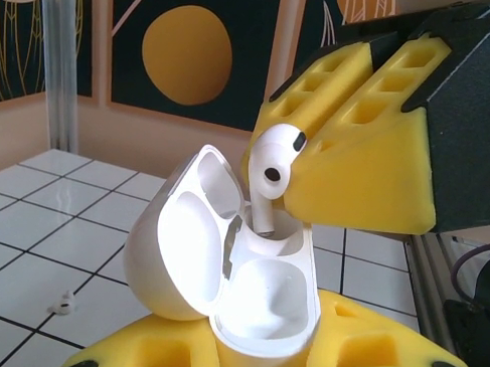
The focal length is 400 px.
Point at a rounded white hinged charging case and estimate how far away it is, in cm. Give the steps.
Pixel: (195, 260)
Edges: (150, 202), (311, 336)
Apparent size = √((311 − 150)² + (336 − 202)²) = 209 px
Physical size ≈ 3.9 cm
Depth = focal length × physical size / apparent size = 400 × 3.9 / 209 = 7.5 cm
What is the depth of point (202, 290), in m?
0.072
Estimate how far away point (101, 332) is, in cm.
40.9
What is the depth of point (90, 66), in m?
0.787
